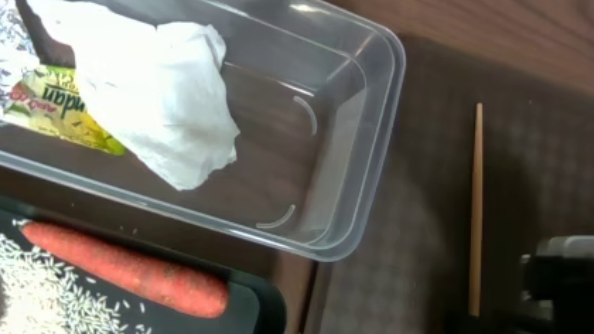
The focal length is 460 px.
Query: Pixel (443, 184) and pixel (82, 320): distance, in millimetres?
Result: 275 millimetres
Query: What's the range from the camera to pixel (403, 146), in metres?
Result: 0.357 metres
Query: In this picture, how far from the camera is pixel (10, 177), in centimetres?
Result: 29.1 centimetres
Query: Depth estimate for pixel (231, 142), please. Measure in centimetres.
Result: 30.8 centimetres
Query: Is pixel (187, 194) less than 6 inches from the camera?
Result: No
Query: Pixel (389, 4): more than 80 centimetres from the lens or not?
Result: No
